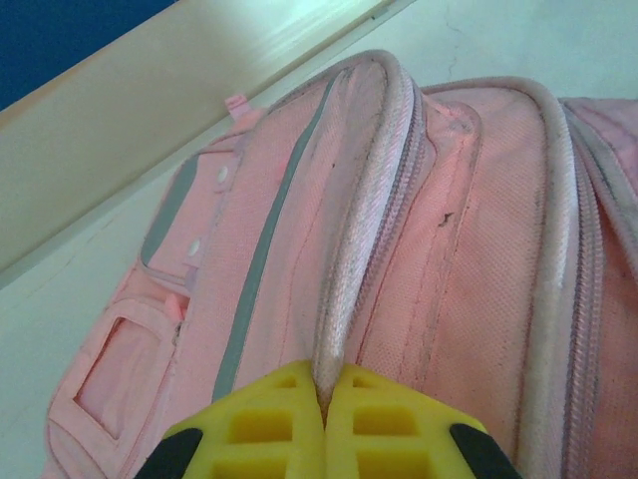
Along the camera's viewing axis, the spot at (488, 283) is 10.5 centimeters out.
